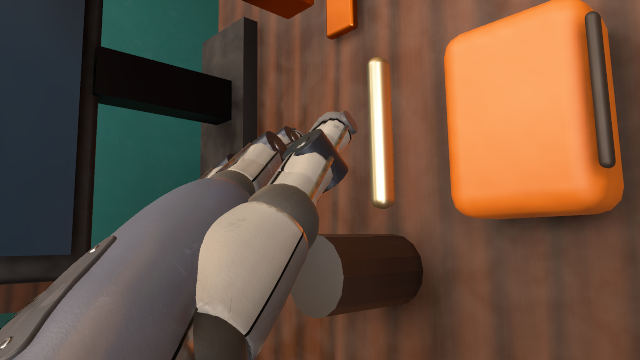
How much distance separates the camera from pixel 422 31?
476mm

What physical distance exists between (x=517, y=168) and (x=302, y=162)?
22.5 centimetres

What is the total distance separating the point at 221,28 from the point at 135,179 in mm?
1058

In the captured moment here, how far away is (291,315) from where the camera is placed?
589 mm

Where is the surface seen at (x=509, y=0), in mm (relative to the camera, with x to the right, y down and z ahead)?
(167, -159, 410)

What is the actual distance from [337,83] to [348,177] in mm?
117

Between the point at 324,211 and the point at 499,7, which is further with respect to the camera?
the point at 324,211

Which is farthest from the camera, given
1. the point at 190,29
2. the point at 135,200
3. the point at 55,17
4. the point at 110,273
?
the point at 190,29

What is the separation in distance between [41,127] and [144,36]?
1.397 meters

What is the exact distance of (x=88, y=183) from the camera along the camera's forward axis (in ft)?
1.799

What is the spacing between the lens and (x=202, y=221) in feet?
0.369

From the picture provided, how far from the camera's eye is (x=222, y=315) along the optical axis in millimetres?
95

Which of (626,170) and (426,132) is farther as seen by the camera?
(426,132)

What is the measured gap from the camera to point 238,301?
0.098m

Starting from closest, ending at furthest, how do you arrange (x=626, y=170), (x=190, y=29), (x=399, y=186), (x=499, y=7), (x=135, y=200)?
(x=626, y=170)
(x=499, y=7)
(x=399, y=186)
(x=135, y=200)
(x=190, y=29)

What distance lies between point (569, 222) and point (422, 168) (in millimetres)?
144

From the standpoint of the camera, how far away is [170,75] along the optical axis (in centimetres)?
62.5

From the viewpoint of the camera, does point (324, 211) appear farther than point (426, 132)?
Yes

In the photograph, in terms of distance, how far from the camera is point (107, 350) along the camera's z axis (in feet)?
0.250

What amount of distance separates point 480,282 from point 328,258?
0.137 meters

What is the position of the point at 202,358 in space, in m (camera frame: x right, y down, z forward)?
(-0.023, 0.035, 0.090)

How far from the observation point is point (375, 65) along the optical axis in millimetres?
389

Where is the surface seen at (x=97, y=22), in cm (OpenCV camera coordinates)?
(-27.6, -19.6, 57.6)
